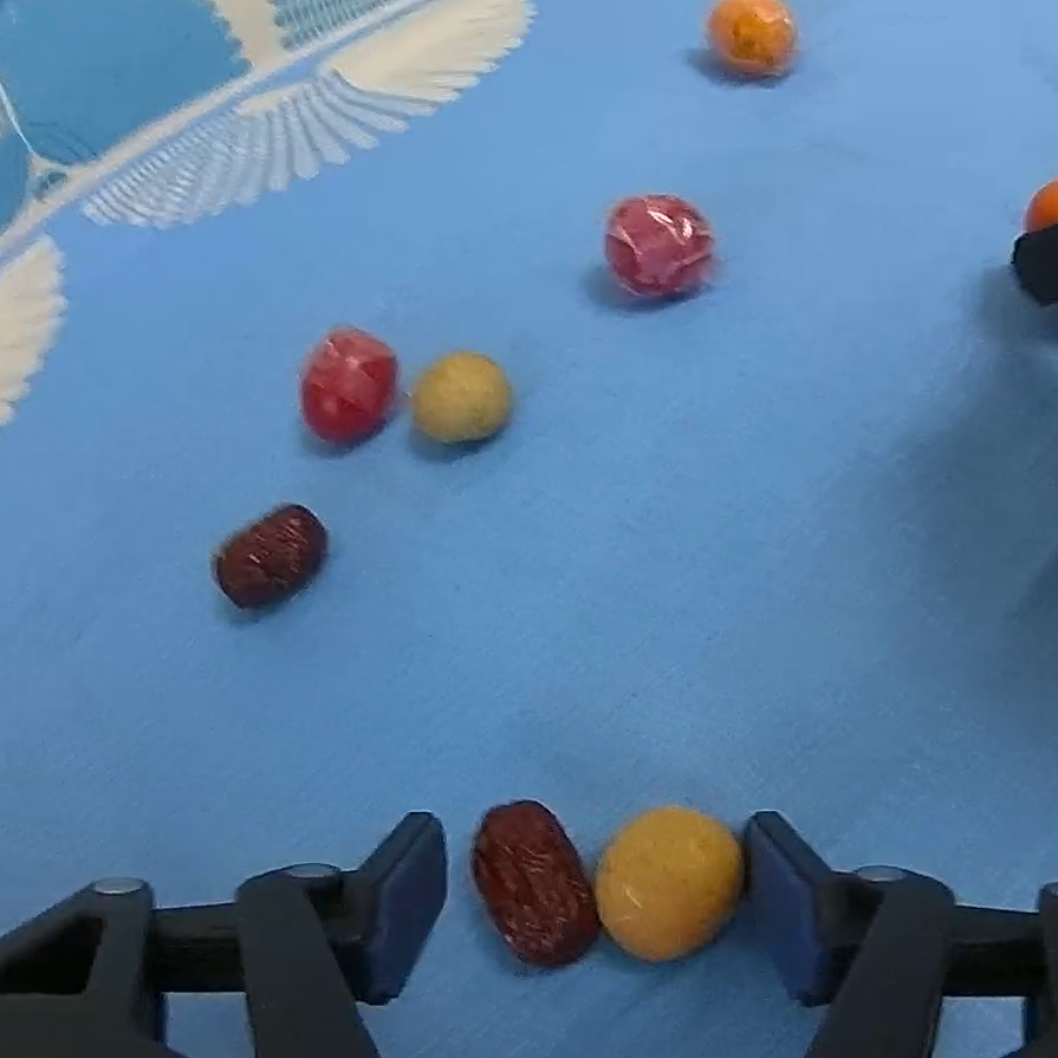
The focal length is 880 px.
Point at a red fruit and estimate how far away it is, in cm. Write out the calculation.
Position in the image: (350, 382)
Edges: (329, 441), (369, 334)
Apparent size = √((369 - 329)² + (441 - 334)²) = 114 px
True size ≈ 3.3 cm
Depth = focal length · true size / apparent size = 880 · 3.3 / 114 = 25.5 cm
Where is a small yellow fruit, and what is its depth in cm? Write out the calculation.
Position in the image: (672, 867)
Edges: (610, 845), (725, 922)
Apparent size = √((725 - 610)² + (922 - 845)²) = 138 px
True size ≈ 2.4 cm
Depth = focal length · true size / apparent size = 880 · 2.4 / 138 = 15.3 cm
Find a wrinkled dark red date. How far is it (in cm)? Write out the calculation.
Position in the image: (527, 872)
Edges: (496, 808), (570, 961)
Apparent size = √((570 - 496)² + (961 - 808)²) = 170 px
True size ≈ 3.3 cm
Depth = focal length · true size / apparent size = 880 · 3.3 / 170 = 17.1 cm
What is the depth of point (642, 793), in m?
0.18
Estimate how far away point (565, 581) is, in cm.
20.7
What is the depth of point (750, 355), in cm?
23.0
